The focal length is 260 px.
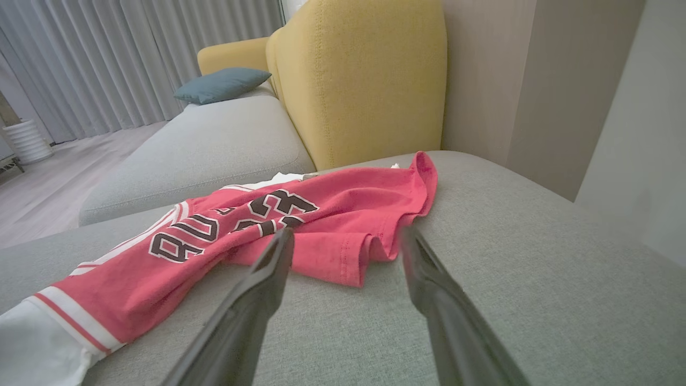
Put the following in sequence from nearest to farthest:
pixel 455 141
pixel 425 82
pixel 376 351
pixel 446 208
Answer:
pixel 376 351 < pixel 446 208 < pixel 425 82 < pixel 455 141

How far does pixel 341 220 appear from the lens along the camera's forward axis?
29.5cm

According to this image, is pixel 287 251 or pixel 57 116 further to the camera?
pixel 57 116

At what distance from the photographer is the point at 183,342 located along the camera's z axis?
0.208 meters

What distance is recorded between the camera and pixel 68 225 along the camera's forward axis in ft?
4.005

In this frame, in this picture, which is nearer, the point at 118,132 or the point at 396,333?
the point at 396,333

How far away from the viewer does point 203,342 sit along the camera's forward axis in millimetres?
61

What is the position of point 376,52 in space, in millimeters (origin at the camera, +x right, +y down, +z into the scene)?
(64, -311, 502)

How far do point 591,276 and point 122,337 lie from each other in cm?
40.2

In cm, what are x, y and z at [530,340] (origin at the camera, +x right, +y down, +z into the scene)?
(13.8, 9.3, 19.0)

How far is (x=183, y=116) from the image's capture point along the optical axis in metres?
1.218

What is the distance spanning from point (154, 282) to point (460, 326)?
0.252 meters

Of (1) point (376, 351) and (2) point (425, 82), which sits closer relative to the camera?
(1) point (376, 351)

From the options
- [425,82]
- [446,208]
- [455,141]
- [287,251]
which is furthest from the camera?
[455,141]

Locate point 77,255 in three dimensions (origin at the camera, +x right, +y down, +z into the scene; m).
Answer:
(-0.344, 0.053, 0.329)

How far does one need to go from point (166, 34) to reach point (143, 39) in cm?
25.2

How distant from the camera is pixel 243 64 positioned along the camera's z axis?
8.042 ft

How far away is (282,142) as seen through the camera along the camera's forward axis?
0.738 meters

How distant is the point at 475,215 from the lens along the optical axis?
0.311 metres

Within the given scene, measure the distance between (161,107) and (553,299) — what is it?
4044 millimetres

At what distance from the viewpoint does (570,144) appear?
53.5 centimetres

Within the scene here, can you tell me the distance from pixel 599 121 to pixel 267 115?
3.237ft

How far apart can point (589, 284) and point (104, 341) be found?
1.319 feet
